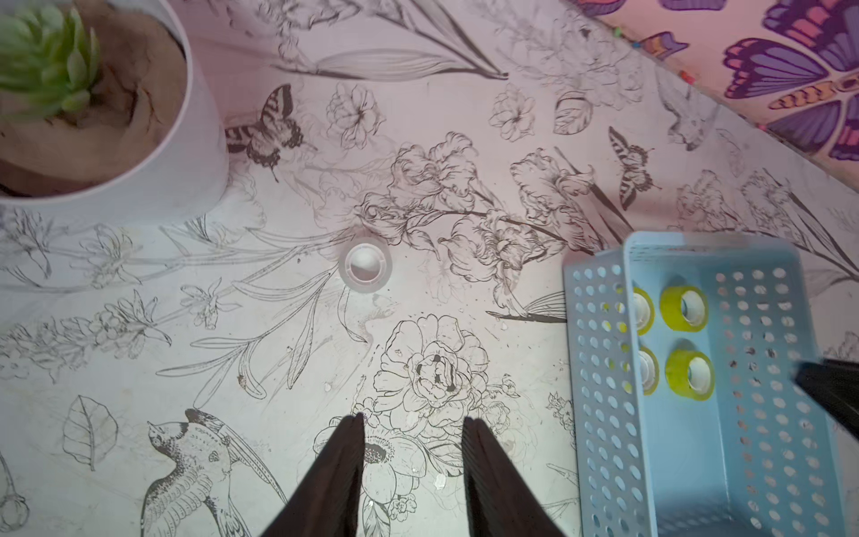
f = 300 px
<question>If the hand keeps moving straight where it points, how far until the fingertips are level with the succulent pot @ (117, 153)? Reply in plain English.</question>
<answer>The succulent pot @ (117, 153): 0.111 meters.</answer>
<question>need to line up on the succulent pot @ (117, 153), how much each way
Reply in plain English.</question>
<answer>Go 0.164 meters left and 0.064 meters up.</answer>
